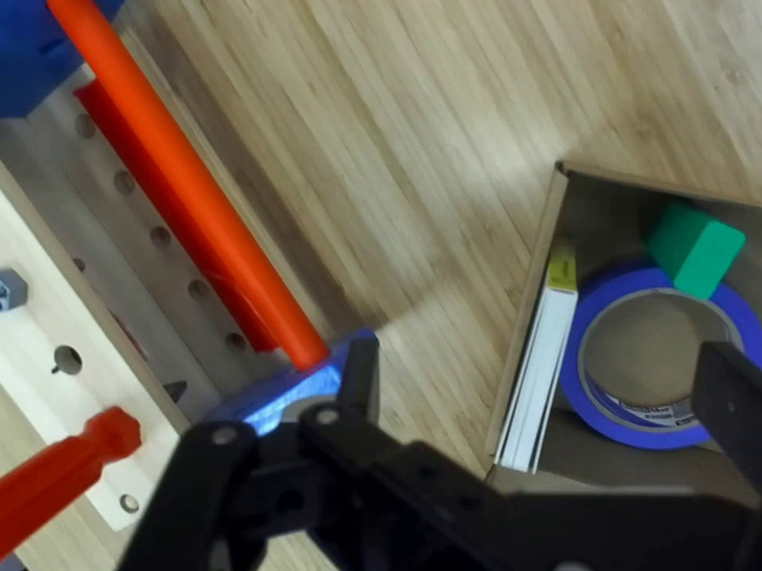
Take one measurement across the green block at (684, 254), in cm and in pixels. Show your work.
Physical span ~ 2.9 cm
Edges: (669, 280), (709, 214)
Apparent span = sqrt((709 - 669)**2 + (280 - 214)**2) = 77 px
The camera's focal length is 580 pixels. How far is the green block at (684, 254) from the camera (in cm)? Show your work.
Depth = focal length * physical span / apparent span = 580 * 2.9 / 77 = 21.8 cm
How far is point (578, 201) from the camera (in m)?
0.318
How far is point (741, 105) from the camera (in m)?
0.290
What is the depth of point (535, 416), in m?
0.244
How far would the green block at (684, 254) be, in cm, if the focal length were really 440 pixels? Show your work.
Depth = focal length * physical span / apparent span = 440 * 2.9 / 77 = 16.6 cm
